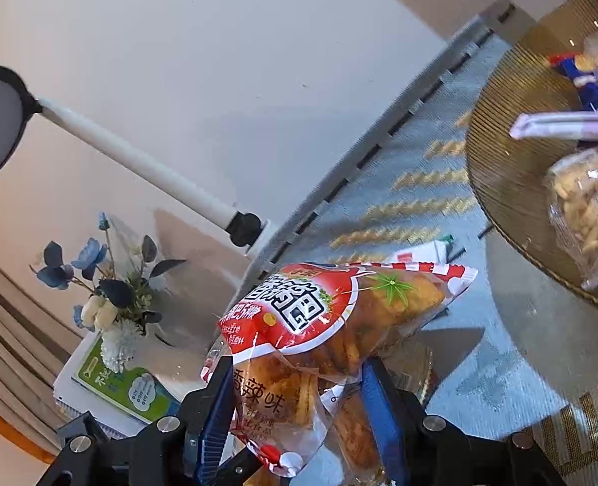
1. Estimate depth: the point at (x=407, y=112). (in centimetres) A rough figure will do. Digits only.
22
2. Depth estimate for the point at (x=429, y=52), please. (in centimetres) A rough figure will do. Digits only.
24
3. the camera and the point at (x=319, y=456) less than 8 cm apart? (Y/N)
N
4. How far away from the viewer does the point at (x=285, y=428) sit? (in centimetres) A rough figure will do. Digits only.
9
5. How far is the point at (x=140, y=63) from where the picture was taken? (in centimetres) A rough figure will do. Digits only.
29
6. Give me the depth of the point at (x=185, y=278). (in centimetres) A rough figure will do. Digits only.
47
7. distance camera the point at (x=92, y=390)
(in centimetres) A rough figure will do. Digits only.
42
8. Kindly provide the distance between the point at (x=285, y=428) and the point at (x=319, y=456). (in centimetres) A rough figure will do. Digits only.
14
